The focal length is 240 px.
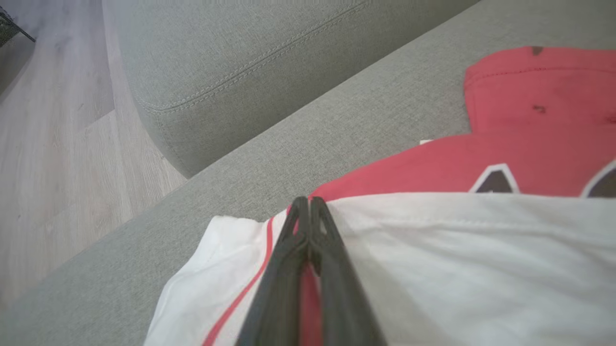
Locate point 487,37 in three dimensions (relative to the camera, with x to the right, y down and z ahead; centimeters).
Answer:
(14.2, -10.1, 17.7)

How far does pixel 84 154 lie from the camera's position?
716 mm

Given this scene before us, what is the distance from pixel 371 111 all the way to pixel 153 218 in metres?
0.176

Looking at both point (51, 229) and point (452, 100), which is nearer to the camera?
point (452, 100)

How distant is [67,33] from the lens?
1.105 meters

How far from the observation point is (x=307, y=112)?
0.183 m

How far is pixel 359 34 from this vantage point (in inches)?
11.40

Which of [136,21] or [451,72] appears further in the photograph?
[136,21]

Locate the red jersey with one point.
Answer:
[481,161]

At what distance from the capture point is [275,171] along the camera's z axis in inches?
6.39

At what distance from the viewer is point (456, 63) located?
0.561ft

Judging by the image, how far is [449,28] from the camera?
192mm

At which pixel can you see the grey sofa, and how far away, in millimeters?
(337, 119), 172 millimeters

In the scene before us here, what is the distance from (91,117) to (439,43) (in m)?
1.039

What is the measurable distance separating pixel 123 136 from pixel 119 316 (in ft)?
2.542

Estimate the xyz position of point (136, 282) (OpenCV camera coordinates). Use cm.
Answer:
(-10.7, 7.5, 14.6)

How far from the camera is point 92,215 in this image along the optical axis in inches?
25.12

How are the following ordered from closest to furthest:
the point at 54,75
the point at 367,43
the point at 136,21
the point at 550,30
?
the point at 550,30 < the point at 367,43 < the point at 136,21 < the point at 54,75

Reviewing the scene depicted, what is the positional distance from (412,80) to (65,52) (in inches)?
60.49
